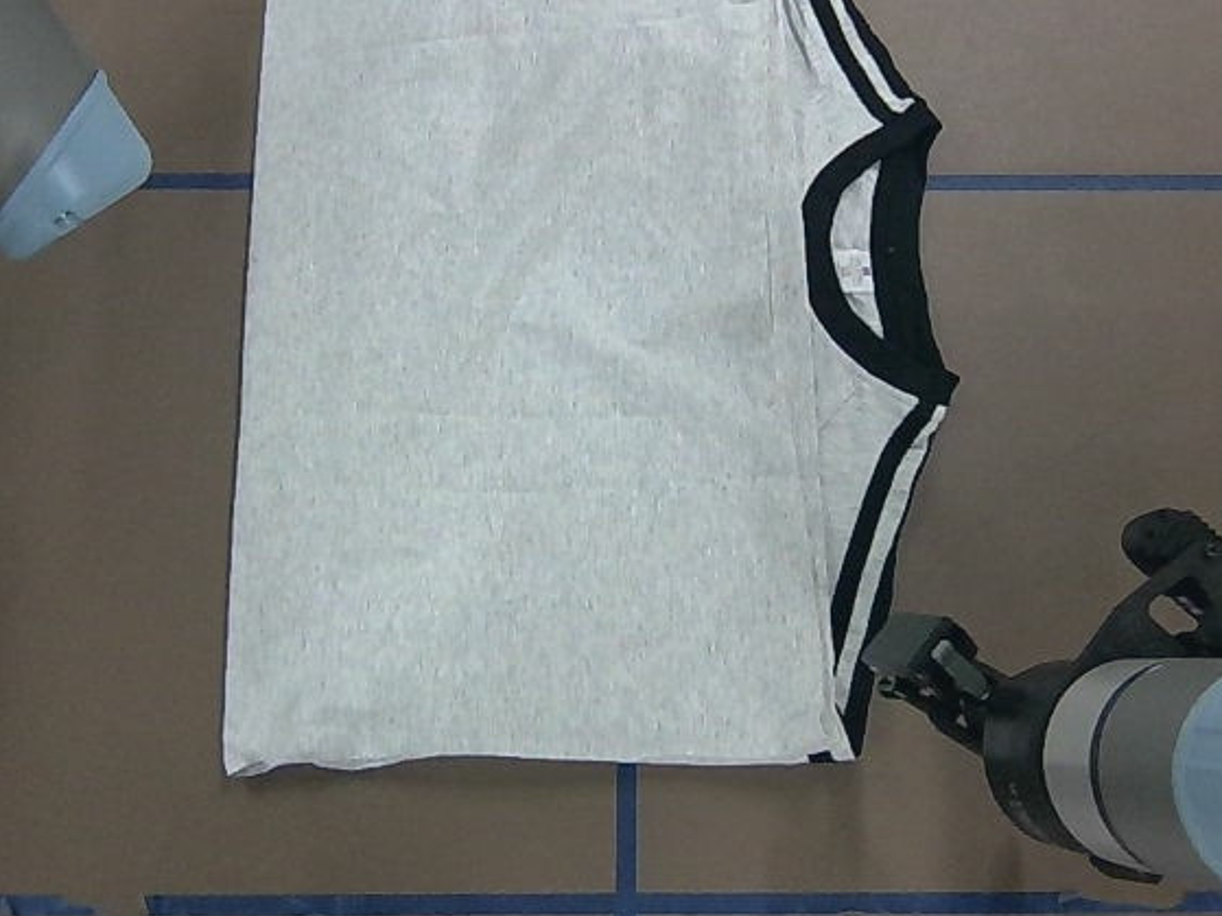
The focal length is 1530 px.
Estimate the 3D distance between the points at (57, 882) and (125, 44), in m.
0.48
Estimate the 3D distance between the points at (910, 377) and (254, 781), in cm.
40.6
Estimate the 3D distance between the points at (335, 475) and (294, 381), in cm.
6.0
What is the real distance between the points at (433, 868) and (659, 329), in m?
0.31
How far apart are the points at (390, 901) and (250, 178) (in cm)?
41.2
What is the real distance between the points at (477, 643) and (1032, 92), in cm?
46.5
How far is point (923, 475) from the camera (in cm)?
83.7
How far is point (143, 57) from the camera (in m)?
0.93
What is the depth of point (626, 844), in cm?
76.6
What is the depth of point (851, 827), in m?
0.77
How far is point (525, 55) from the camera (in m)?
0.92
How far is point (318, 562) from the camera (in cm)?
81.5
